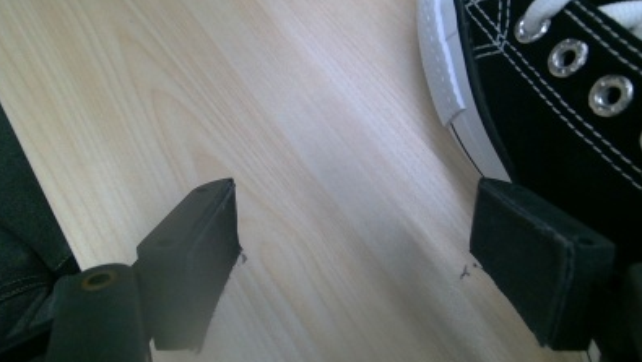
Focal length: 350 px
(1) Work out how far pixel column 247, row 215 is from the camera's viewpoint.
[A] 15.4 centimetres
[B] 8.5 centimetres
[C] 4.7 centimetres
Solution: [A]
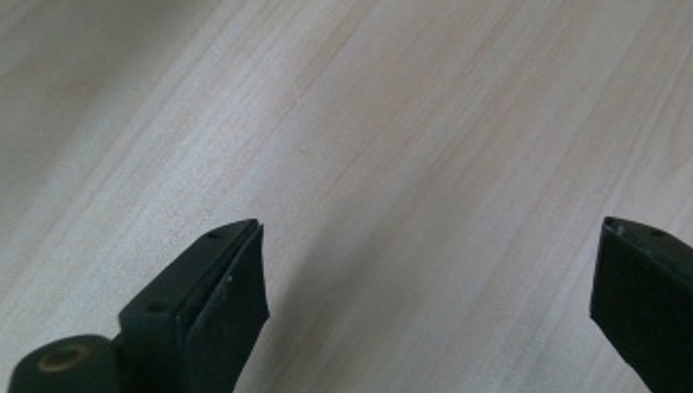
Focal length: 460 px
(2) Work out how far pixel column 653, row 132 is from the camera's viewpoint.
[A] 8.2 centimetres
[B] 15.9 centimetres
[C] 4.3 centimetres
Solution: [B]
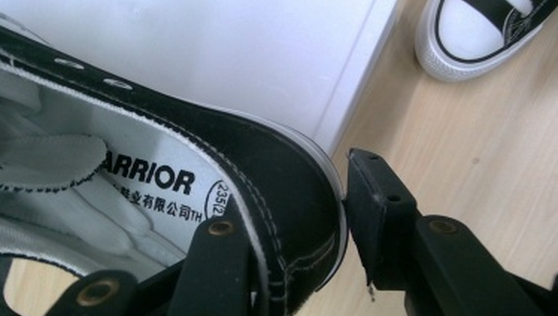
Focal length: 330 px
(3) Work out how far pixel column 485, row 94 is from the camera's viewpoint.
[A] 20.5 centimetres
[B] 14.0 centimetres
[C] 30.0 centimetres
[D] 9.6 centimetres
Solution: [C]
